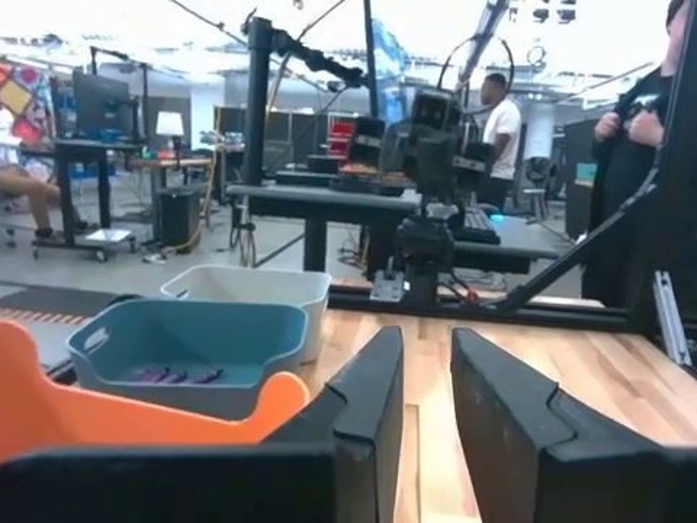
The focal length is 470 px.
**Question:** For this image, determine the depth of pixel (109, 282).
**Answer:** 343 centimetres

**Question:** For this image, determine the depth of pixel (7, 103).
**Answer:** 505 centimetres

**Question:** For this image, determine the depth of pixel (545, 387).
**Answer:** 7 centimetres

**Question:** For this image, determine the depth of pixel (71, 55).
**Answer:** 500 centimetres

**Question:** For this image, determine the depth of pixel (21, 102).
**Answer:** 508 centimetres

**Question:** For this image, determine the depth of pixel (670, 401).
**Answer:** 51 centimetres

